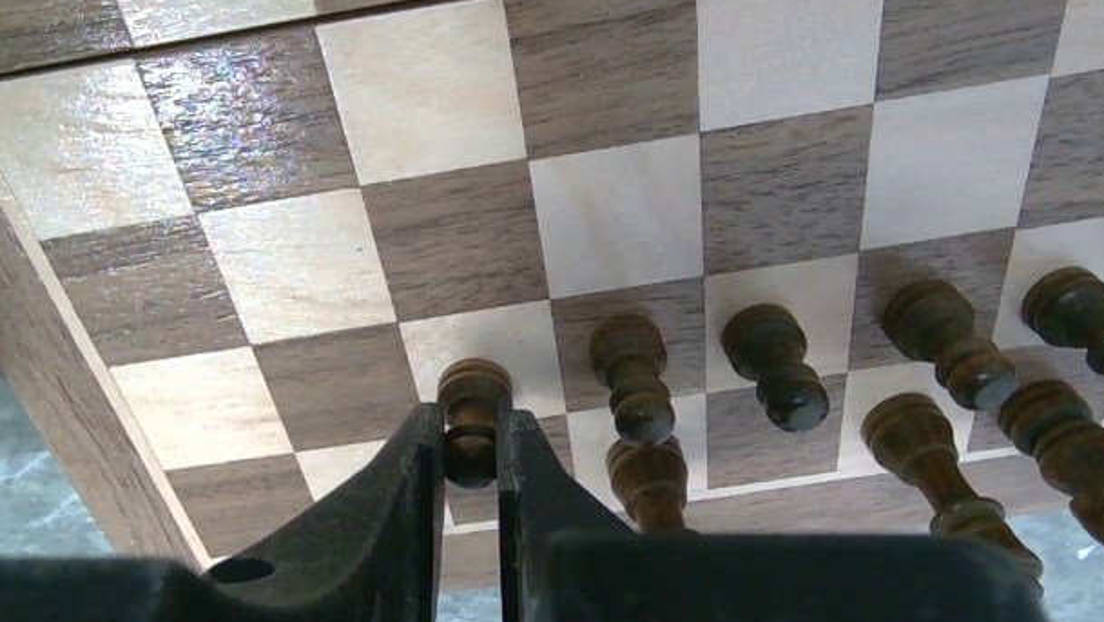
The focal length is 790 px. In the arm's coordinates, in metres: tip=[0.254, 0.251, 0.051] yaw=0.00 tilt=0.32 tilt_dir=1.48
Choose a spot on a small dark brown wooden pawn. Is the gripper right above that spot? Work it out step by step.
Small dark brown wooden pawn: at (1072, 301)
Spot straight below the gripper: (477, 373)
Error right in the picture ≈ 0.117 m
Error up in the picture ≈ 0.017 m
Picture right, in the arm's axes = (cos(yaw), sin(yaw)) = (cos(0.00), sin(0.00)) = (1.000, 0.000)
Picture up, in the arm's axes = (-sin(yaw), cos(yaw)) = (0.000, 1.000)
Move = error right × picture right + error up × picture up = 0.117 × (1.000, 0.000) + 0.017 × (0.000, 1.000) = (0.117, 0.017) m
Target = tip + move = (0.254, 0.251) + (0.117, 0.017) = (0.371, 0.268) m
Distance to move = √(0.117² + 0.017²) = 0.118 m
Lined up (within 0.02 m)? 0.118 ≥ 0.02, so no
